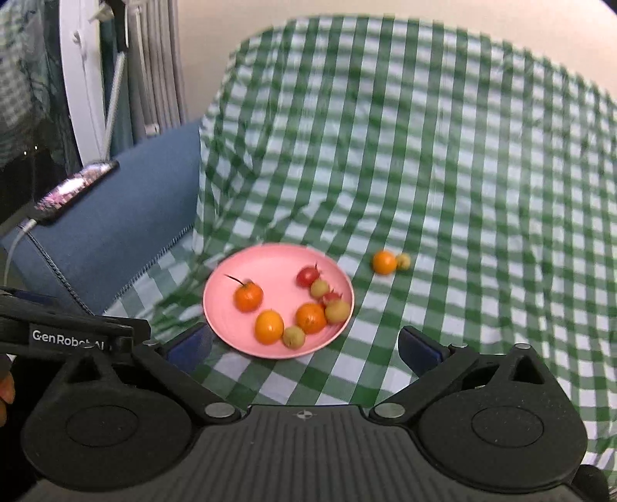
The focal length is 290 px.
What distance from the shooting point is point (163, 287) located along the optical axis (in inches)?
14.44

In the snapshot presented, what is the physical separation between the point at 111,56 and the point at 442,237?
1051 millimetres

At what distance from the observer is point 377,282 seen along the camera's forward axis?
436 mm

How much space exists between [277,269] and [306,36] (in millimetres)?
579

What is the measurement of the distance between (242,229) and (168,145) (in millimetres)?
211

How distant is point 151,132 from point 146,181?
20.27 inches

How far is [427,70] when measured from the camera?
511 millimetres

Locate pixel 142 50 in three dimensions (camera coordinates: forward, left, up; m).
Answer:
(0.570, 0.472, 0.601)

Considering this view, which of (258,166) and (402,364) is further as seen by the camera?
(258,166)

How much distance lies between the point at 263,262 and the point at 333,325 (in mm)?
155

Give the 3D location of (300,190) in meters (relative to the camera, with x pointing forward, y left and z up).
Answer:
(0.591, 0.010, 0.142)

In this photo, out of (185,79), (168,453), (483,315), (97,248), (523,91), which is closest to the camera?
(168,453)

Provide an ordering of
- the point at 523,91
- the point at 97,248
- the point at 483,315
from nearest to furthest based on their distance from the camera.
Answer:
the point at 97,248 < the point at 483,315 < the point at 523,91

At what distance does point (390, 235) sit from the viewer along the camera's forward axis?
512 millimetres

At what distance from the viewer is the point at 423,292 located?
0.416 m

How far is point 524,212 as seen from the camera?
1.578 feet

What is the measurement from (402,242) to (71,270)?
0.509 meters

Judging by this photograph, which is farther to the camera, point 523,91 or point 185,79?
point 185,79

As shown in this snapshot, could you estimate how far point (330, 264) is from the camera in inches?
16.69

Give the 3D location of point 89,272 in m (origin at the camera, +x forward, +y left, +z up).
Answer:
(0.283, 0.267, -0.017)

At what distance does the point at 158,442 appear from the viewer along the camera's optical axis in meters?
0.042

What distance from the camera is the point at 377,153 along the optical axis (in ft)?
1.906
